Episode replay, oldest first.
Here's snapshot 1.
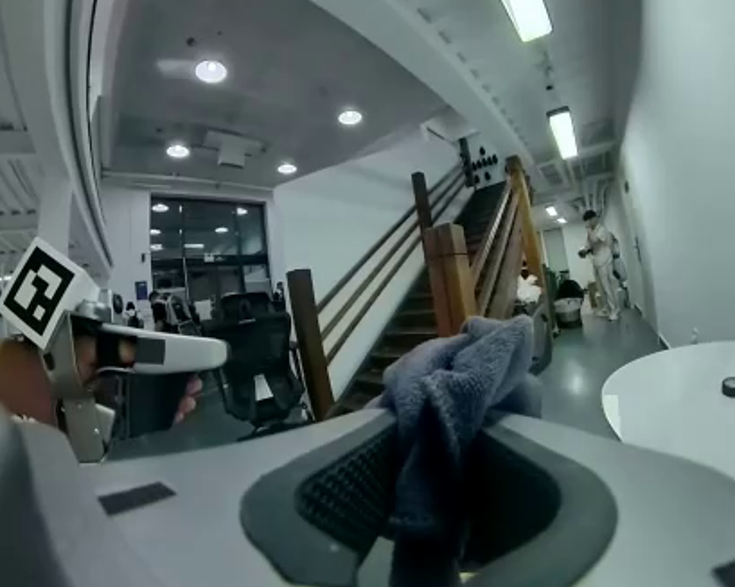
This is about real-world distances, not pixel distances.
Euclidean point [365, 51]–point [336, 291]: 3.82 m.
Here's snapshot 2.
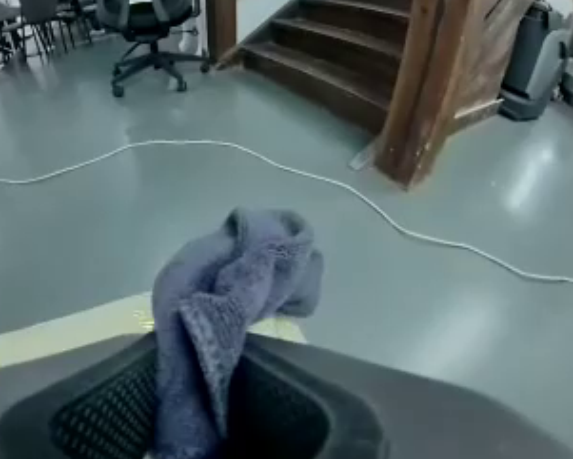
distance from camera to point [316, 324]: 0.61 m.
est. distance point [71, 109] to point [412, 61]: 1.55 m.
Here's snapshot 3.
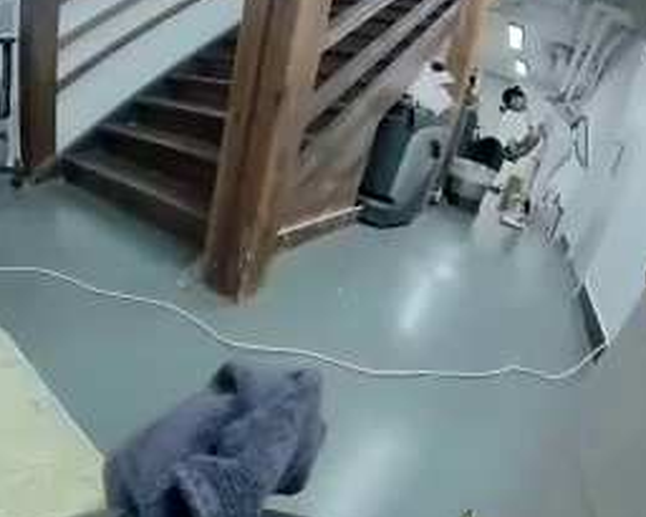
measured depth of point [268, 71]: 0.89 m.
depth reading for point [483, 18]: 2.37 m.
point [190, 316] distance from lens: 0.99 m.
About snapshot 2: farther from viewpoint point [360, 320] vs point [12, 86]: Point [12, 86].
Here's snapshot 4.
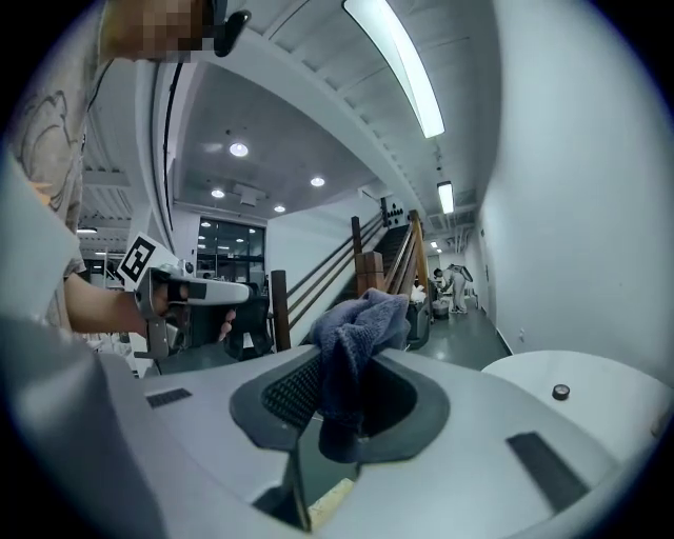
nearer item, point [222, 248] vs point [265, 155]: Point [265, 155].
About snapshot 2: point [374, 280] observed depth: 0.70 m.
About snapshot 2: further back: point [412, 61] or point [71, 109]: Point [71, 109].
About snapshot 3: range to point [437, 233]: 2.55 m.
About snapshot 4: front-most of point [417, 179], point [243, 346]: Point [243, 346].
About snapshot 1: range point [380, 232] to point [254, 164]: 5.20 m.
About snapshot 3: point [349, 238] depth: 1.93 m.
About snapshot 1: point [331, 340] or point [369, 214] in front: Point [331, 340].
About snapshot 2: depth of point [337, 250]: 0.75 m.
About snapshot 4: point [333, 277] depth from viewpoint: 2.83 m.
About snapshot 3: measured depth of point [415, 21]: 1.61 m.
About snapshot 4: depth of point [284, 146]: 3.62 m.
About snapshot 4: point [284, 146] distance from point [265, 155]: 0.66 m.
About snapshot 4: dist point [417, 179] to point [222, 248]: 7.10 m.
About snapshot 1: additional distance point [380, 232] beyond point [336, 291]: 0.50 m.
